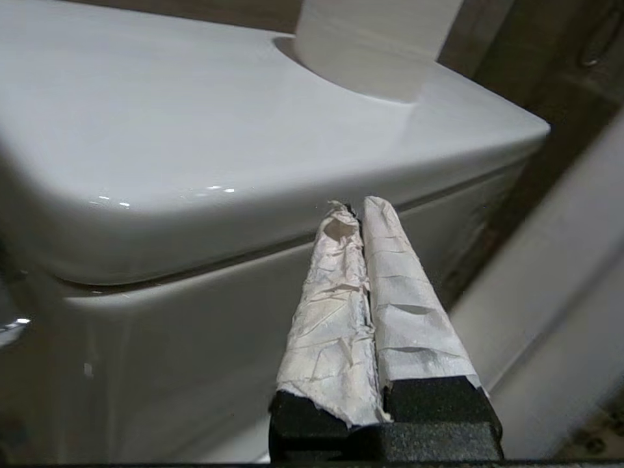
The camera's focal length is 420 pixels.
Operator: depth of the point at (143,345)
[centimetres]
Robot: 16.9 cm
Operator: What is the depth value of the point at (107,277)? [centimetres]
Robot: 14.1 cm
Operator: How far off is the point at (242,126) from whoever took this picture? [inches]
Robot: 7.7 in
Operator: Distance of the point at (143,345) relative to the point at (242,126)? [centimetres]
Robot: 10.5 cm
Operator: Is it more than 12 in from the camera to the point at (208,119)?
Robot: no
